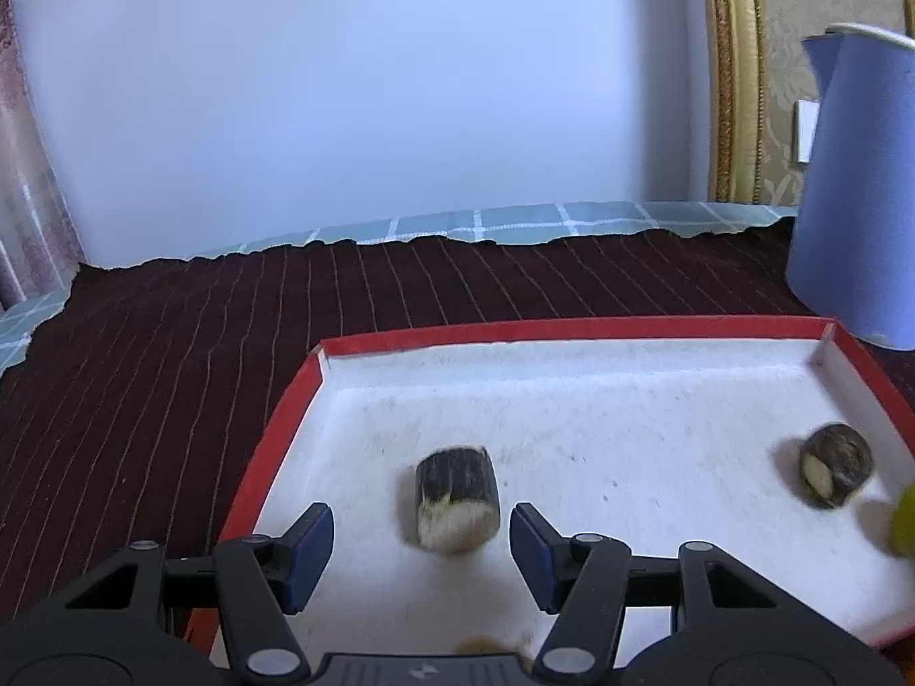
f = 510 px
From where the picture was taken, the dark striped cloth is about 30 centimeters away.
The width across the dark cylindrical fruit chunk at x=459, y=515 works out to 3 centimeters.
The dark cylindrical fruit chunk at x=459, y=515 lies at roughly 18 centimeters from the camera.
